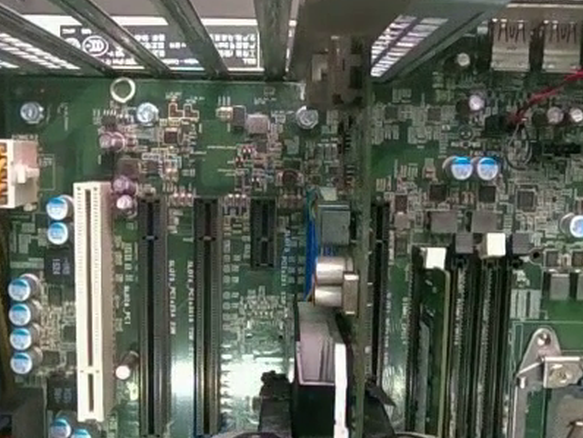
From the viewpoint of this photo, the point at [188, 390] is 218 millimeters away.
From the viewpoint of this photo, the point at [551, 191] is 215 millimeters away.
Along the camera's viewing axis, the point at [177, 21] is 131 millimeters out.
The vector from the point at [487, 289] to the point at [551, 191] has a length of 44 millimeters.
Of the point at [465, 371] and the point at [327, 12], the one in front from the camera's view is the point at [327, 12].
